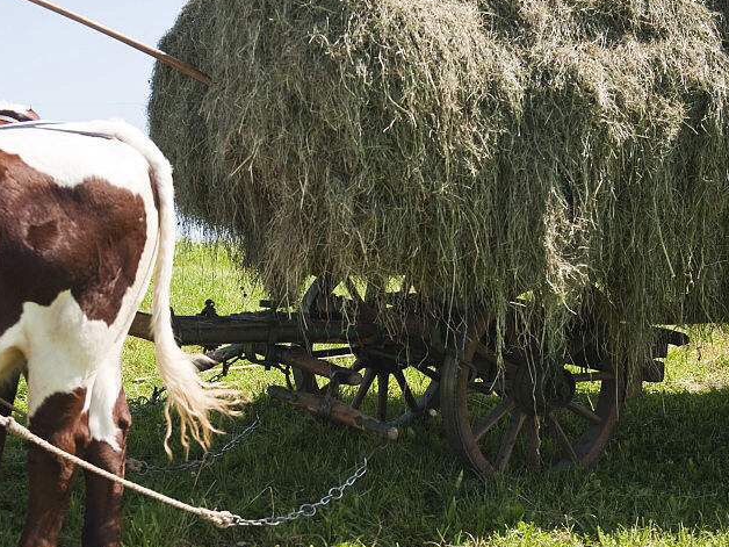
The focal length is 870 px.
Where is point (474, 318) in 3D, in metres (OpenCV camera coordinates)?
(0.56, 0.23, 4.64)

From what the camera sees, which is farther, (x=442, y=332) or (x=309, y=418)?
(x=309, y=418)

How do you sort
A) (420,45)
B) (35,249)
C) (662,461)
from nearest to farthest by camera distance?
1. (35,249)
2. (420,45)
3. (662,461)

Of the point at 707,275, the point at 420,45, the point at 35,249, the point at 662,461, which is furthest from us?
the point at 662,461

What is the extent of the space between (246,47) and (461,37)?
992mm

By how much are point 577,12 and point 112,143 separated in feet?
7.80

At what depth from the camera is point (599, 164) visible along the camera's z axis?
4213 millimetres

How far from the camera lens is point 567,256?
4252mm

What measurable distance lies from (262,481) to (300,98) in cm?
211

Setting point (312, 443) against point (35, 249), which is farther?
point (312, 443)

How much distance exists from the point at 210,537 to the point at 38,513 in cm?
91

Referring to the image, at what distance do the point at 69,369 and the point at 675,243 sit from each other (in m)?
2.93

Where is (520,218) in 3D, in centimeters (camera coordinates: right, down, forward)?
(72, -26, 413)

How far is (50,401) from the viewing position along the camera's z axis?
3.41 metres

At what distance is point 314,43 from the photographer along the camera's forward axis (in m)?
3.90

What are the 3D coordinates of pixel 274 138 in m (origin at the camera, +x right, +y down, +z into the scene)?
(-0.41, -0.62, 3.97)

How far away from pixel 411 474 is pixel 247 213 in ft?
5.57

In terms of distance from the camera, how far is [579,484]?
4921mm

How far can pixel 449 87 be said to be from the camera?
3.92m

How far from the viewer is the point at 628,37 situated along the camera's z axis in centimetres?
440

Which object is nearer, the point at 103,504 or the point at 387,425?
the point at 103,504

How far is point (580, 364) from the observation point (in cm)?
516

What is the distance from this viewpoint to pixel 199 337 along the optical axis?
448cm
